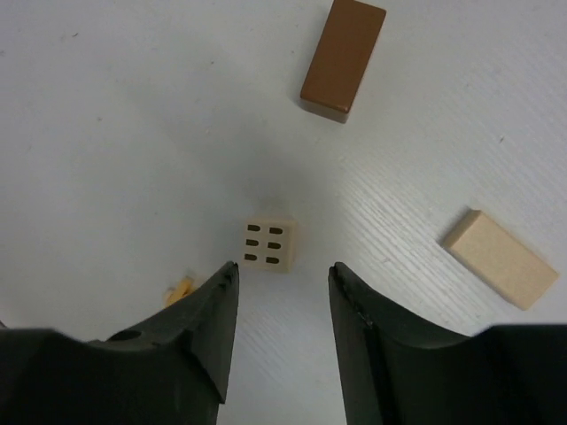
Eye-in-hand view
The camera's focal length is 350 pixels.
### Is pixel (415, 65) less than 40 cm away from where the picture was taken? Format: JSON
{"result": true}

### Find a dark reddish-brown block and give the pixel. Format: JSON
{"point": [343, 58]}

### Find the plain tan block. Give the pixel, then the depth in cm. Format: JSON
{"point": [500, 259], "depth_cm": 20}

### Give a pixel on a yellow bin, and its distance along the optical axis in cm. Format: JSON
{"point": null, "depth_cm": null}

